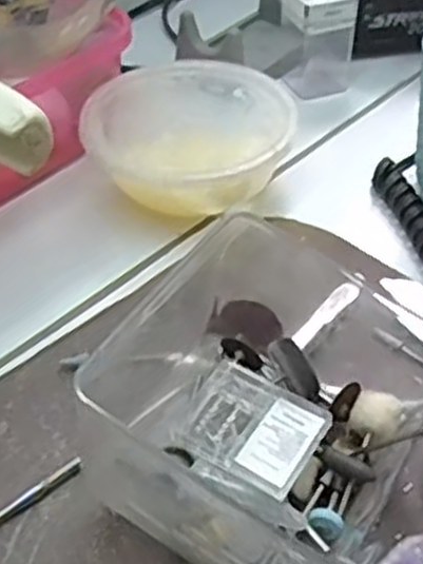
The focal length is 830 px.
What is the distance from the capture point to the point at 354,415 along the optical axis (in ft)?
0.949

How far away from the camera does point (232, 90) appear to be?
0.427 metres

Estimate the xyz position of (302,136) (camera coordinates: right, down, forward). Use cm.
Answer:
(5.4, -8.6, 48.8)

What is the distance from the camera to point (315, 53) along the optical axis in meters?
0.513

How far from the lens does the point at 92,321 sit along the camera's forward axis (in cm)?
35.8

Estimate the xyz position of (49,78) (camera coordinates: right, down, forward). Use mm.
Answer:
(-81, -102, 425)

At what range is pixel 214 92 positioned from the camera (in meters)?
0.426

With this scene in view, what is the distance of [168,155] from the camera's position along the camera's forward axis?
393mm

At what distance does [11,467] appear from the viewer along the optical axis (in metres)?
0.308

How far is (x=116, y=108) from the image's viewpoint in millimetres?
417

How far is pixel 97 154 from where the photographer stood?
1.280ft

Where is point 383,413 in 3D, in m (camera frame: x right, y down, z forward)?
(0.061, 0.046, 0.287)
